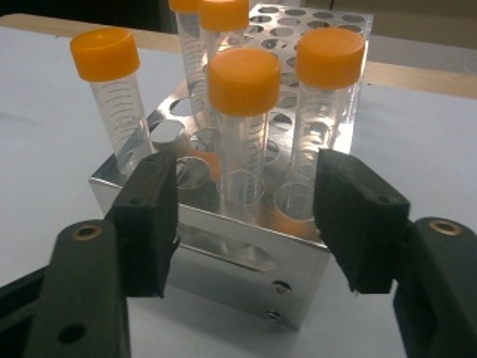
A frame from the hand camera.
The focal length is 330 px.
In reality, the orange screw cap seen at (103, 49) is 2.0 centimetres wide.
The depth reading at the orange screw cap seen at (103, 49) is 10.1 centimetres.
